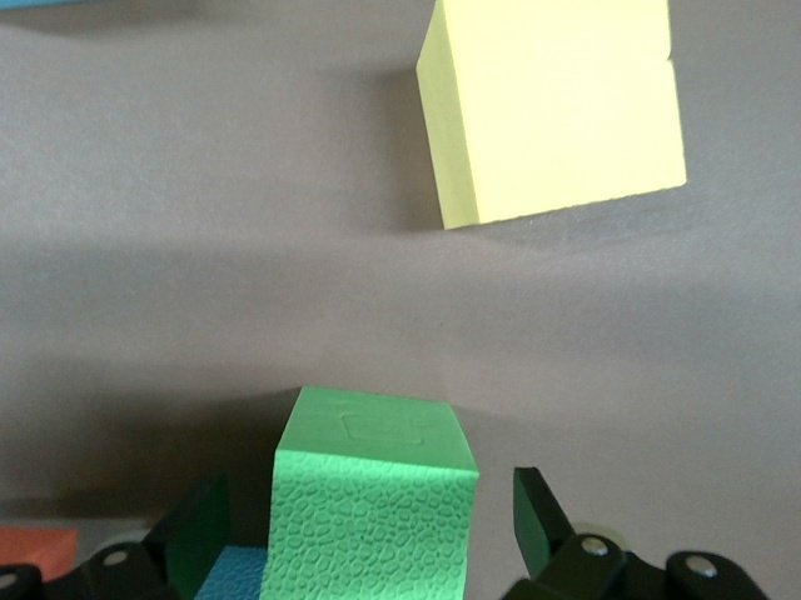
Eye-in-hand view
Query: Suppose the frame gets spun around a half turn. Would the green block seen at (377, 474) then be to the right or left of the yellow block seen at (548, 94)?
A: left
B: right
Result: B
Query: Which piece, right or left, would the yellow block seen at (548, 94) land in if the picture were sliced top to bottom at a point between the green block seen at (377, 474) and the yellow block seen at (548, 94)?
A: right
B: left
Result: A
